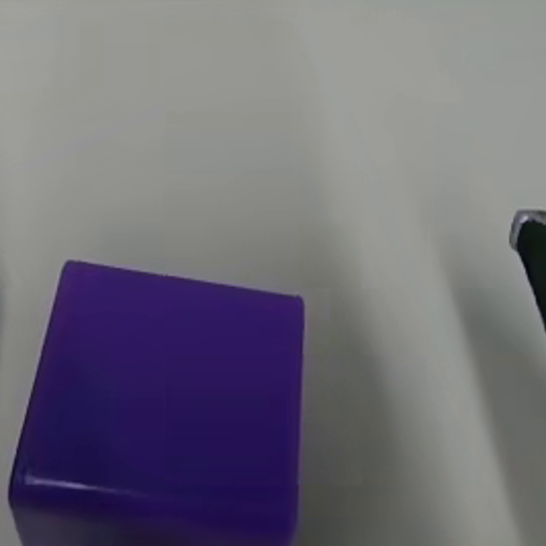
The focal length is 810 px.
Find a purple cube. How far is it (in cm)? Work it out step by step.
Location: (162, 426)
Edge pixels: (27, 410), (300, 453)
Apparent size = sqrt((300 - 27)^2 + (453 - 410)^2) = 276 px
True size ≈ 3.0 cm
Depth = focal length * true size / apparent size = 810 * 3.0 / 276 = 8.8 cm
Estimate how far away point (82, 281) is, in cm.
9.8
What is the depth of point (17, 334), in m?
0.125
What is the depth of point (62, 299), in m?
0.096
